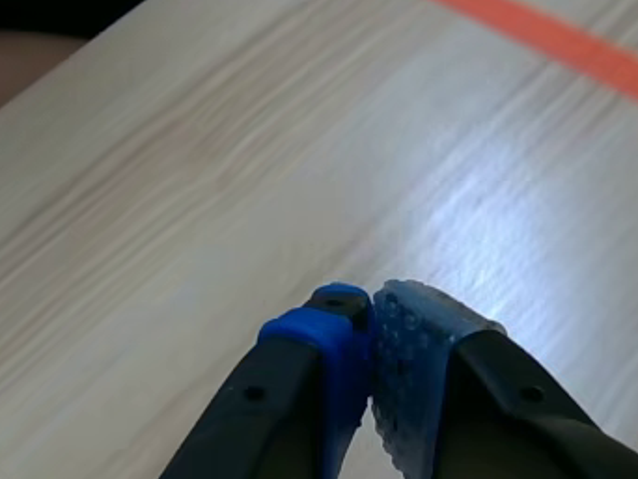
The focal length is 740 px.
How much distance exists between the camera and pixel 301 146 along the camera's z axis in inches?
12.69

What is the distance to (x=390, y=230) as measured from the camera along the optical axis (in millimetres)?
287

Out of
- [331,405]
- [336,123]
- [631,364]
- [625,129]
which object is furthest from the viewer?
[336,123]

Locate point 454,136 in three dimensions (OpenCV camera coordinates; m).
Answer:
(0.056, -0.042, 0.306)

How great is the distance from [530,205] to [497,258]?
26mm

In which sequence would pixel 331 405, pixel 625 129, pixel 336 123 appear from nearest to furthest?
pixel 331 405 < pixel 625 129 < pixel 336 123

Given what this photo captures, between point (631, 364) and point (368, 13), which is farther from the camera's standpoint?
point (368, 13)

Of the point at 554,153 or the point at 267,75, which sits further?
the point at 267,75

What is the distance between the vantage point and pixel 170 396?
26.8cm

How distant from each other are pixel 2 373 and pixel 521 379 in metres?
0.26

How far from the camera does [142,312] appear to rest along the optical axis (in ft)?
0.96

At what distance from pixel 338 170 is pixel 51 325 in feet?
0.44

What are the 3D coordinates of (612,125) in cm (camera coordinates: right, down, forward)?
(11.5, -4.5, 29.1)

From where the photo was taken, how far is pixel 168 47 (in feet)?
1.25

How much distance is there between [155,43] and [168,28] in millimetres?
12

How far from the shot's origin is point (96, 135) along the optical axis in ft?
1.17

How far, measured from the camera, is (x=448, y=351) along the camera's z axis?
92 millimetres

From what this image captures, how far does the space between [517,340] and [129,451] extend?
14.3 centimetres

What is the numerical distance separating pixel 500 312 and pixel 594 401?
0.144 feet

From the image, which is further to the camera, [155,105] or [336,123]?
[155,105]

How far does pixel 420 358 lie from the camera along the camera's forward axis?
0.10 m

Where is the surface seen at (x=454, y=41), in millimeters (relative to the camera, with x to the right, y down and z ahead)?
(61, -89, 337)

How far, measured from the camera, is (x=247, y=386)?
3.42 inches
